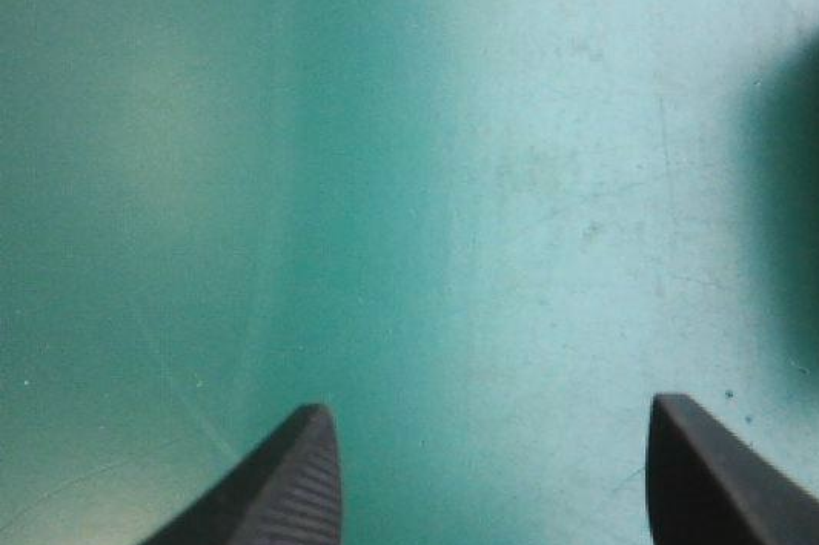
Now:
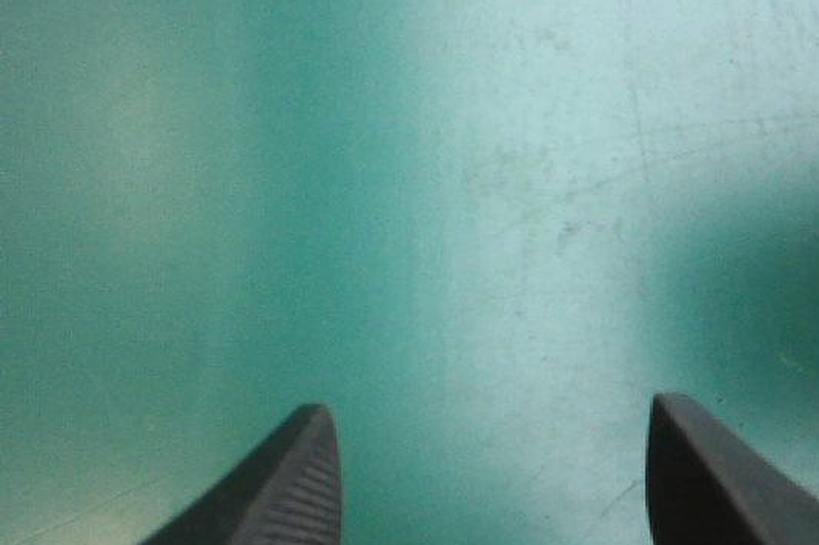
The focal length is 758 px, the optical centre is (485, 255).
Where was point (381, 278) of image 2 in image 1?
[415, 263]
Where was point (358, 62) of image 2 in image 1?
[404, 62]
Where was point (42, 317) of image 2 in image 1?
[98, 280]
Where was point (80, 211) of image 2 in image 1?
[139, 184]
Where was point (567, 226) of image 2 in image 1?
[593, 225]
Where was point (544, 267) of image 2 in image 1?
[569, 262]
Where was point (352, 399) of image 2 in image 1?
[383, 373]
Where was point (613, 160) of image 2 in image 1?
[639, 166]
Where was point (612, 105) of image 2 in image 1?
[640, 114]
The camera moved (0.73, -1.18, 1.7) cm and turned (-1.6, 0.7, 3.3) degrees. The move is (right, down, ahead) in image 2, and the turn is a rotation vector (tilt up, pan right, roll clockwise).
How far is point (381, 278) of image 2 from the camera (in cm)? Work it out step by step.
Same point in image 1: (415, 263)
Lens distortion: small
Corrected for the turn = (415, 263) rotated by (1.6, -0.7, -3.3) degrees = (406, 246)
Disparity in y = 246 - 278 = -32 px
Pixels from centre = 246 - 255 = -9 px
Depth = (focal length · move down - pixels from centre · move ahead) / disparity = (758 · (-1.18) - (-9) · 1.7) / (-32) = (-894.44 - (-15.3)) / (-32) = -879.14 / (-32) = 27.5 cm
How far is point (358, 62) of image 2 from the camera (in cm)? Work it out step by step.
Same point in image 1: (404, 62)
Lens distortion: small
Corrected for the turn = (404, 62) rotated by (1.6, -0.7, -3.3) degrees = (382, 44)
Disparity in x = 382 - 358 = 24 px
Pixels from centre = 382 - 485 = -103 px
Depth = (focal length · move right - pixels from centre · move ahead) / disparity = (758 · 0.73 - (-103) · 1.7) / 24 = (553.34 - (-175.1)) / 24 = 728.44 / 24 = 30.4 cm
